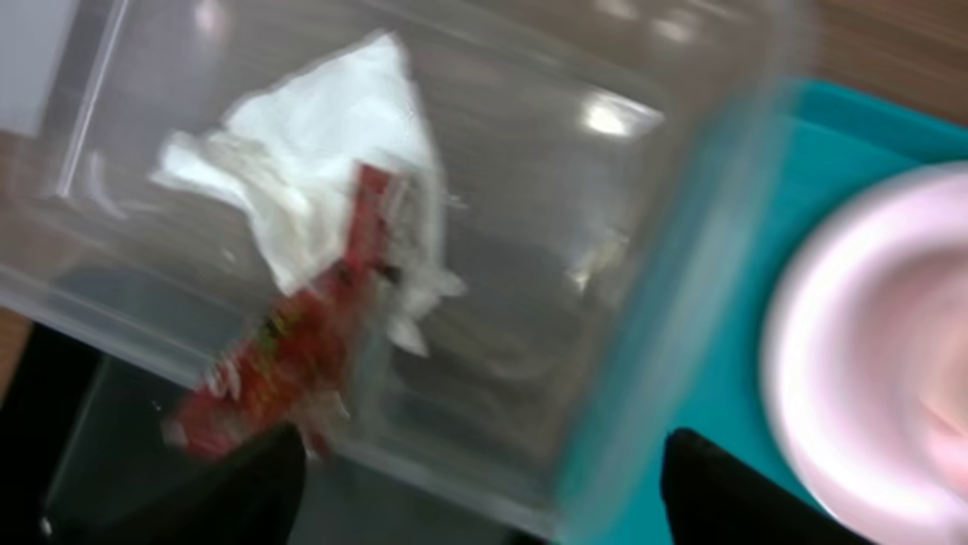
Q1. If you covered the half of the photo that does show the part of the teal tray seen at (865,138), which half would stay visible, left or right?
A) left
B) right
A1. A

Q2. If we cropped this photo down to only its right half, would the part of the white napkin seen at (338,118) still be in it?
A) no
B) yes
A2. A

